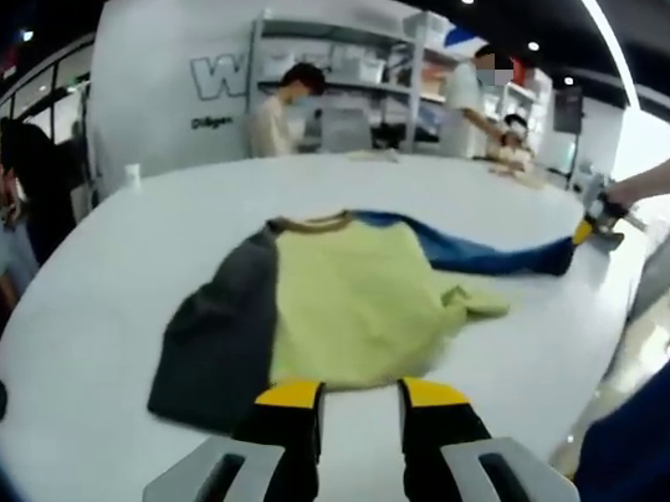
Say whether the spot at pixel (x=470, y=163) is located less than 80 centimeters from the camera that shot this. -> No
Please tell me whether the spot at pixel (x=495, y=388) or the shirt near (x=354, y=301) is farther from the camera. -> The shirt near (x=354, y=301)
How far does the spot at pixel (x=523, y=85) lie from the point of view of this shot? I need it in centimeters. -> 304 centimeters
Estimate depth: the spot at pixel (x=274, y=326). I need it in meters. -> 0.23 meters
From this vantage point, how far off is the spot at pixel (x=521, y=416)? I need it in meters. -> 0.15 meters
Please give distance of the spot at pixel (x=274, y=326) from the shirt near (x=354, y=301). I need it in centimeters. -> 9 centimeters
